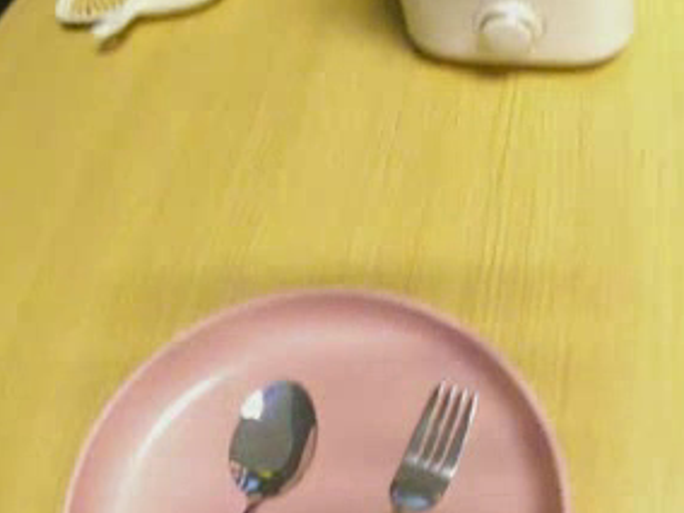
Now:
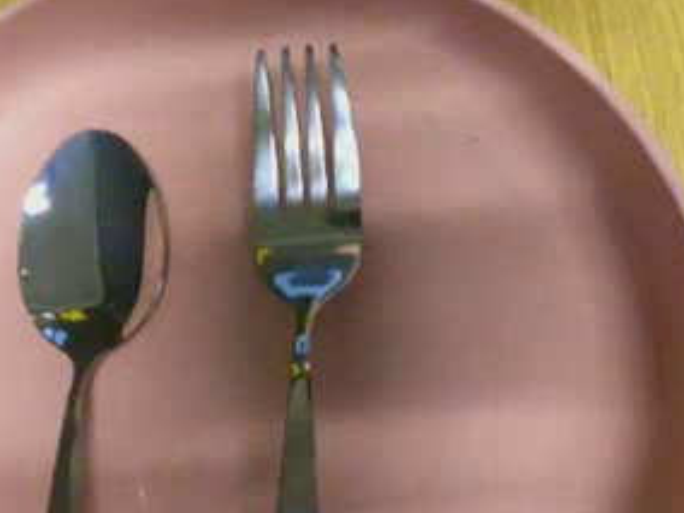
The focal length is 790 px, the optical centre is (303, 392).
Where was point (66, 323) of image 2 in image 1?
[255, 479]
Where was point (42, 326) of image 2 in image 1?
[238, 476]
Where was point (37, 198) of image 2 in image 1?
[252, 408]
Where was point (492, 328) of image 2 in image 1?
out of view
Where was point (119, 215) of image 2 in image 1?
[296, 431]
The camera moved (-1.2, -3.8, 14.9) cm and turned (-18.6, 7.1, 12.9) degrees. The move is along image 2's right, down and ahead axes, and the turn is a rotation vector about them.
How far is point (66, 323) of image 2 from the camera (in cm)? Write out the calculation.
Match in image 1: (255, 479)
Lens distortion: too large to triangulate
Depth by eye ≈ 16.9 cm
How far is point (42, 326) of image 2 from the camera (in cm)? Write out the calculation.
Match in image 1: (238, 476)
Lens distortion: too large to triangulate
Depth by eye ≈ 17.0 cm
